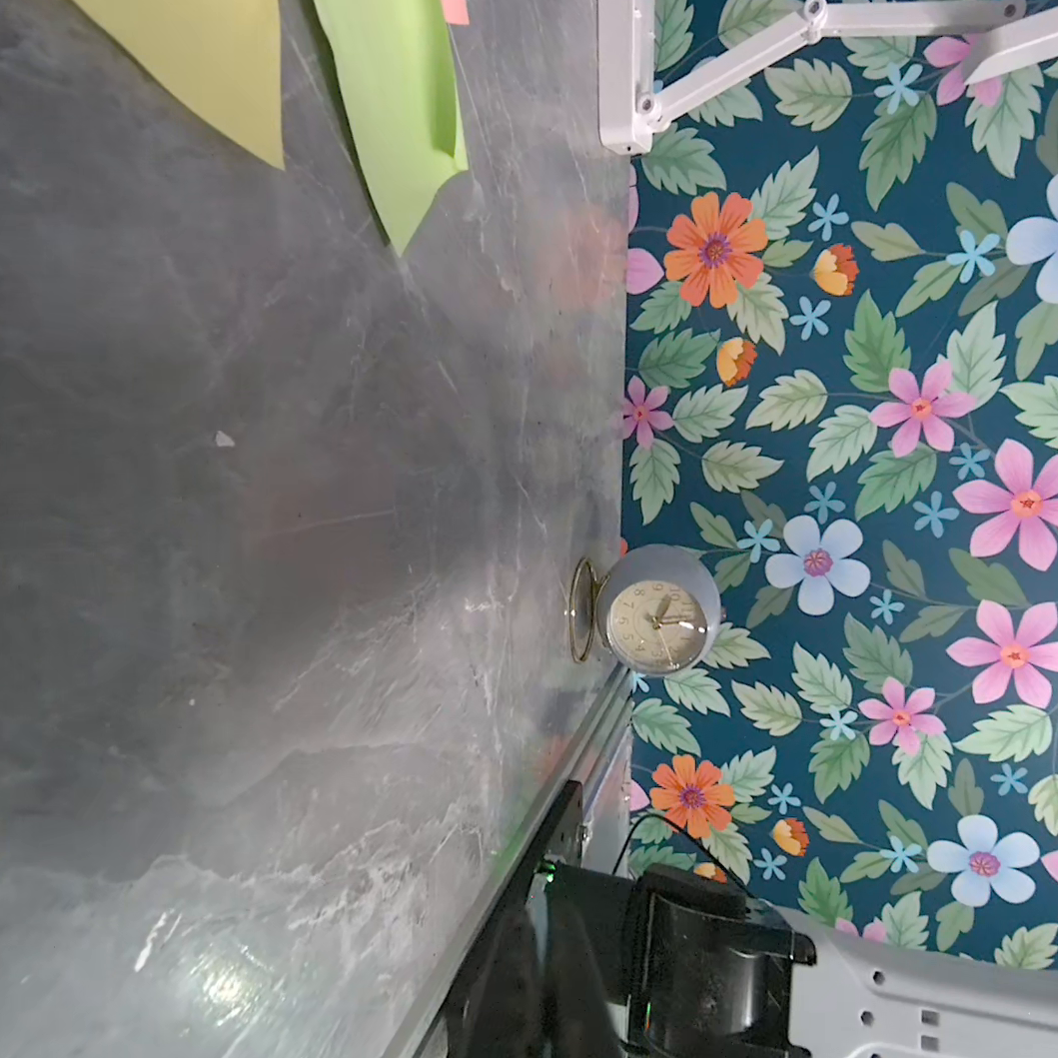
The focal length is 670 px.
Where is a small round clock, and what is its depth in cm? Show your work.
Pixel: (648, 608)
Endpoints: (641, 548), (651, 674)
Apparent size = √((651 − 641)² + (674 − 548)²) = 126 px
Physical size ≈ 8.7 cm
Distance = focal length × physical size ÷ apparent size = 670 × 8.7 ÷ 126 = 46.3 cm
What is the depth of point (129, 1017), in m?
0.151
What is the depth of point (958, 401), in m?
0.556
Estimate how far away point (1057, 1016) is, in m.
0.310
